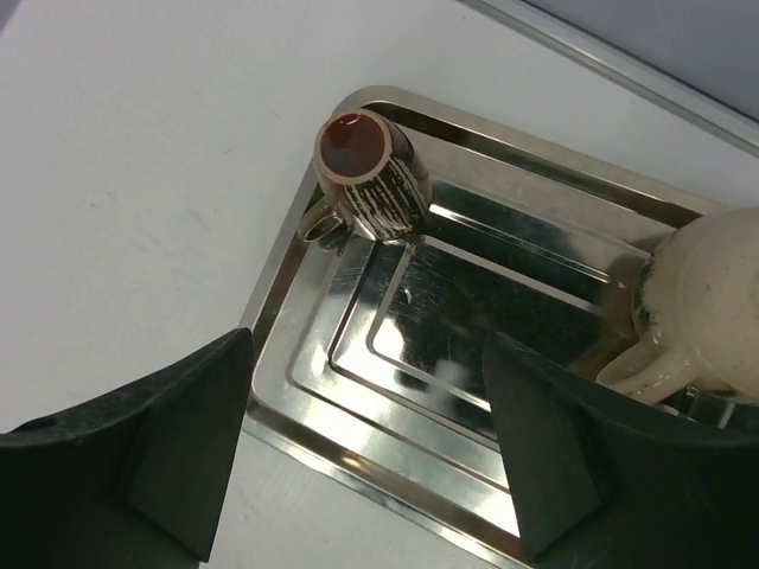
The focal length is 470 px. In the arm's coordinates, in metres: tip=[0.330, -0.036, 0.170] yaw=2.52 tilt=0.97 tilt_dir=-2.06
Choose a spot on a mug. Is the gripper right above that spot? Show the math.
Mug: pixel (700, 293)
Where the gripper would land: (420, 333)
Gap right in the image ~ 0.137 m
Gap up in the image ~ 0.020 m
Image right, in the arm's axes = (cos(yaw), sin(yaw)) = (cos(2.52), sin(2.52)) = (-0.813, 0.582)
Image up, in the arm's axes = (-sin(yaw), cos(yaw)) = (-0.582, -0.813)
Move = gap right * image right + gap up * image up = 0.137 * (-0.813, 0.582) + 0.020 * (-0.582, -0.813) = (-0.123, 0.063) m
Target = tip + move = (0.330, -0.036) + (-0.123, 0.063) = (0.207, 0.027) m
Length of the move = sqrt((-0.123)**2 + 0.063**2) = 0.138 m
Lined up (within 0.02 m)? 0.138 >= 0.02, so no
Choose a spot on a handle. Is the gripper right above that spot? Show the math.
Handle: pixel (646, 373)
Where the gripper would land: (420, 333)
Gap right in the image ~ 0.119 m
Gap up in the image ~ -0.018 m
Image right, in the arm's axes = (cos(yaw), sin(yaw)) = (cos(2.52), sin(2.52)) = (-0.813, 0.582)
Image up, in the arm's axes = (-sin(yaw), cos(yaw)) = (-0.582, -0.813)
Move = gap right * image right + gap up * image up = 0.119 * (-0.813, 0.582) + (-0.018) * (-0.582, -0.813) = (-0.086, 0.084) m
Target = tip + move = (0.330, -0.036) + (-0.086, 0.084) = (0.244, 0.048) m
Length of the move = sqrt((-0.086)**2 + 0.084**2) = 0.120 m
Lined up (within 0.02 m)? 0.120 >= 0.02, so no
